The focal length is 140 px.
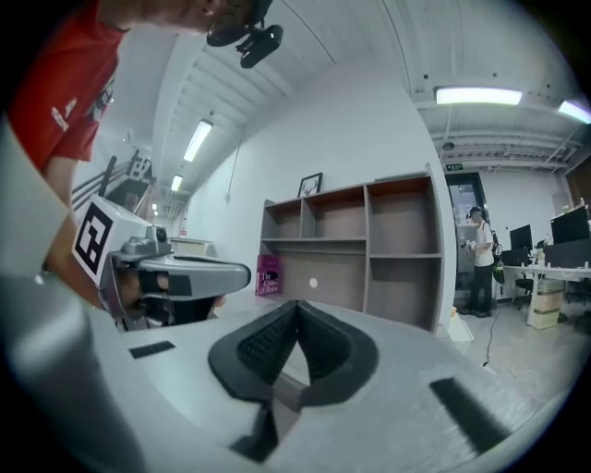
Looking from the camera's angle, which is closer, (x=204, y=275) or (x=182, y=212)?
(x=204, y=275)

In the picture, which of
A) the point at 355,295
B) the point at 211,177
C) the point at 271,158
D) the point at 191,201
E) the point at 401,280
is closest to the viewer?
the point at 401,280

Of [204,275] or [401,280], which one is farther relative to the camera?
[401,280]

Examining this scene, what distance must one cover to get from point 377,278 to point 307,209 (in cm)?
46.7

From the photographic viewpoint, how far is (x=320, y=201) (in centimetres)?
71.1

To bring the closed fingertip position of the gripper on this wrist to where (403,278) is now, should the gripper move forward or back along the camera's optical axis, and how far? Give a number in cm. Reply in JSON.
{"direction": "forward", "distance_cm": 36.3}

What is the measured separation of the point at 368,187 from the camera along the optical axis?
518mm

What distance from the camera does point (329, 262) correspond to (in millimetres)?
689

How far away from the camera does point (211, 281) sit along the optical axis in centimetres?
10.9

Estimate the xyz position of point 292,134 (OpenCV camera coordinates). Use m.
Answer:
(-0.045, -0.846, 1.045)

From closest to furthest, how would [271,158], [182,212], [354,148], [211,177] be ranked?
[354,148] < [271,158] < [211,177] < [182,212]

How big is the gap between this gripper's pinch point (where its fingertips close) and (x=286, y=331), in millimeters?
27

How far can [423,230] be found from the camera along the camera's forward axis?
17.65 inches

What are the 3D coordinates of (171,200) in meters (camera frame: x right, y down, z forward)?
(-4.459, -1.140, 3.854)

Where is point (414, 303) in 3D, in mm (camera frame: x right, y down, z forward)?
(464, 280, 422)

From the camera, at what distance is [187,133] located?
183.4cm

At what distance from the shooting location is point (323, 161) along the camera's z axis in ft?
2.65

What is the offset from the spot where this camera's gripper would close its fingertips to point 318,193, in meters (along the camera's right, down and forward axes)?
(0.104, -0.240, 0.531)

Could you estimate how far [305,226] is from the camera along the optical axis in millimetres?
692

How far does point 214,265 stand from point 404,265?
0.63m

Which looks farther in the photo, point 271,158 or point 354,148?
point 271,158

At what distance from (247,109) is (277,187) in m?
1.64

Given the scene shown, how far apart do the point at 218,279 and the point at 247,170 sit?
5.277 feet

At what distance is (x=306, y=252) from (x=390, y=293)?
46.7cm

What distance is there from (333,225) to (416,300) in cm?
50.4

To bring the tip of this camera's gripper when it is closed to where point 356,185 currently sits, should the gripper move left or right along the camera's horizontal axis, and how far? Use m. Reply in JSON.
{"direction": "right", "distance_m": 0.248}

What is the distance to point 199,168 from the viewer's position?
2.95 m
